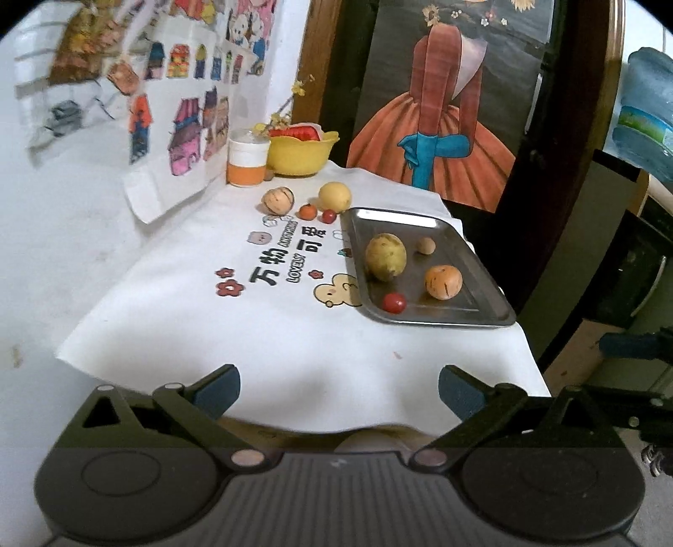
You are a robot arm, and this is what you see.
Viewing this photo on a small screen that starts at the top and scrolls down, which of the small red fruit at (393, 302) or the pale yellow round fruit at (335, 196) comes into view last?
the small red fruit
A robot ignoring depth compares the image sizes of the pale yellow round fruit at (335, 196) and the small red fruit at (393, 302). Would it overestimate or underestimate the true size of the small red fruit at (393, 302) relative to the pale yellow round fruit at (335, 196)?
overestimate
